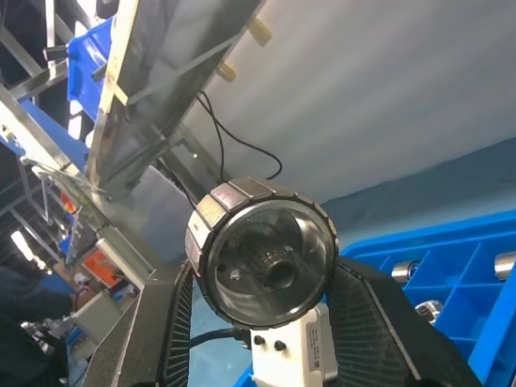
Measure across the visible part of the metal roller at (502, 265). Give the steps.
True size ≈ 2.4 cm
Edges: (497, 277), (509, 252)
Size in pixels = √((509 - 497)² + (277 - 252)²) = 28 px
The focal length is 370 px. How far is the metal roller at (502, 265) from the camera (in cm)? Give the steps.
Depth = focal length × true size / size in pixels = 370 × 2.4 / 28 = 31.7 cm
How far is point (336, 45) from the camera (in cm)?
59.9
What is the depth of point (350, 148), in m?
0.73
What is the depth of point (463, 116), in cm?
54.1
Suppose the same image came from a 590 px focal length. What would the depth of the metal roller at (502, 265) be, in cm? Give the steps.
Depth = focal length × true size / size in pixels = 590 × 2.4 / 28 = 50.6 cm
